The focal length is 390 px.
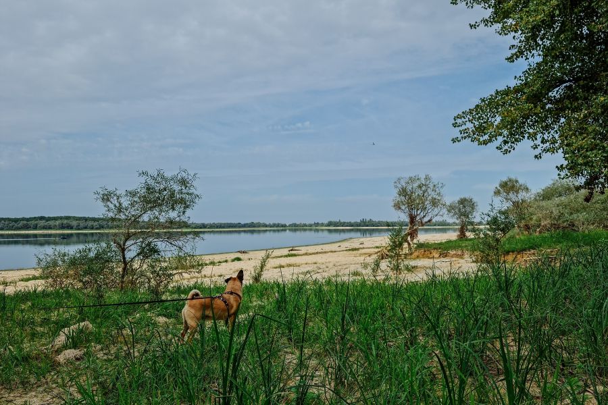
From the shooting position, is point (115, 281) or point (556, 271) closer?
point (556, 271)

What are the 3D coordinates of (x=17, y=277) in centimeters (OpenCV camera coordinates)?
(-2246, 590, 3075)

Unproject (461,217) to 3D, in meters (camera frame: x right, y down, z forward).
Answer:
(25.35, 2.45, 63.38)

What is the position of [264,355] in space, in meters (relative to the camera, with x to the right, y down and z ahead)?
(-0.37, 1.44, 3.69)

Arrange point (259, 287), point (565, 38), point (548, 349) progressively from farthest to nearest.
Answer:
point (565, 38) > point (259, 287) > point (548, 349)

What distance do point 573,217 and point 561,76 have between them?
17187 millimetres

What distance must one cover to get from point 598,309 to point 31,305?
9.29 meters

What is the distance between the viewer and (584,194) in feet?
108

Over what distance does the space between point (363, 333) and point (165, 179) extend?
1096cm

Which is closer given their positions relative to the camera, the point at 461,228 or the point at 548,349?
the point at 548,349

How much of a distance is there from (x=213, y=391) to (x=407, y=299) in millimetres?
3421

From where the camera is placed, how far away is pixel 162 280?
12.3m

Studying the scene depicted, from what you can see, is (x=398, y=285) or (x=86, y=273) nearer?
(x=398, y=285)

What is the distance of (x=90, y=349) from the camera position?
15.6ft

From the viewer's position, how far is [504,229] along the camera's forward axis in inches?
522

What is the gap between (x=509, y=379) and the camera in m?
2.19

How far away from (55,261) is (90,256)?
5.85 m

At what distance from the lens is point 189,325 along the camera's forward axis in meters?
4.50

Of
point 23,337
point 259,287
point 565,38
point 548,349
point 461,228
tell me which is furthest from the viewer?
point 461,228

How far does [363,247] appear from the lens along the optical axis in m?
55.2

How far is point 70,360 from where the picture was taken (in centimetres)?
455

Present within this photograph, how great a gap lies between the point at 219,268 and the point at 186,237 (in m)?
18.2

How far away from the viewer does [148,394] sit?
3.17 m
